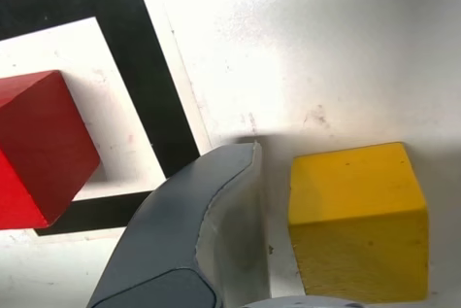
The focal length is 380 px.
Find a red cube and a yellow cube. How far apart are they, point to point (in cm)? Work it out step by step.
Red cube: pixel (11, 148), depth ≈ 11.2 cm
Yellow cube: pixel (358, 221), depth ≈ 10.9 cm
Difference in the image plane ≈ 10.5 cm
Depth difference = 11.2 − 10.9 = 0.3 cm
Distance = √(difference in the image plane² + depth difference²) = √(10.5² + 0.3²) = 10.5 cm
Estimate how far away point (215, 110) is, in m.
0.138
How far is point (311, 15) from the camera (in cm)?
11.6
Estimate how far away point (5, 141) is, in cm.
11.0
